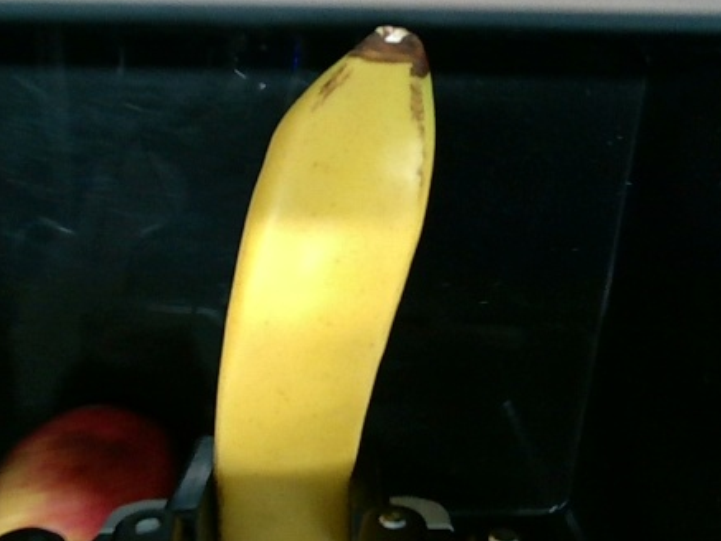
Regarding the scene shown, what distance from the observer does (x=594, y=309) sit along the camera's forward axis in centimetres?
27.5

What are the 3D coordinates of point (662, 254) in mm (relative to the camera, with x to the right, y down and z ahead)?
(109, -6, 236)

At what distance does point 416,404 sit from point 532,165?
0.115 metres

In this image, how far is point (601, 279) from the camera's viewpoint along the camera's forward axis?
0.269 m

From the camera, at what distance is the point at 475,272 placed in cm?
26.4

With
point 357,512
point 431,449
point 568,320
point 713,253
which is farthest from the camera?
point 431,449

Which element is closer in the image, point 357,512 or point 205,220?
point 357,512

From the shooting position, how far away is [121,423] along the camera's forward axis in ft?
0.828

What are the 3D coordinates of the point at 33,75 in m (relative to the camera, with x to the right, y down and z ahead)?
(-0.117, -0.070, 0.218)

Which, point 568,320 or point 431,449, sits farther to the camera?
point 431,449

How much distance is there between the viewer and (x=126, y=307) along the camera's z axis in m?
0.258

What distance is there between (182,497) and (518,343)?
181 mm

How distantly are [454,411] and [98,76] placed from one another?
7.95 inches

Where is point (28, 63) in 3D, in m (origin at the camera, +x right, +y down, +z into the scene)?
(-0.118, -0.073, 0.216)

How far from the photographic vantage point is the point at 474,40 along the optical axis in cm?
22.6

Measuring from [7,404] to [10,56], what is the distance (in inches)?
5.83

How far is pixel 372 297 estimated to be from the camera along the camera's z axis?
12.8 centimetres

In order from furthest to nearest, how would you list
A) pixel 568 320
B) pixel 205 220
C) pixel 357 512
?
pixel 568 320 > pixel 205 220 > pixel 357 512

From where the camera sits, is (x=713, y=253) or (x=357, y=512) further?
(x=713, y=253)

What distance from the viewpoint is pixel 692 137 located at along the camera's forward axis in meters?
0.217

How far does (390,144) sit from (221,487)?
0.080m

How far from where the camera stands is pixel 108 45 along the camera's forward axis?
216 millimetres

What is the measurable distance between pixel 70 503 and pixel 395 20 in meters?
0.191
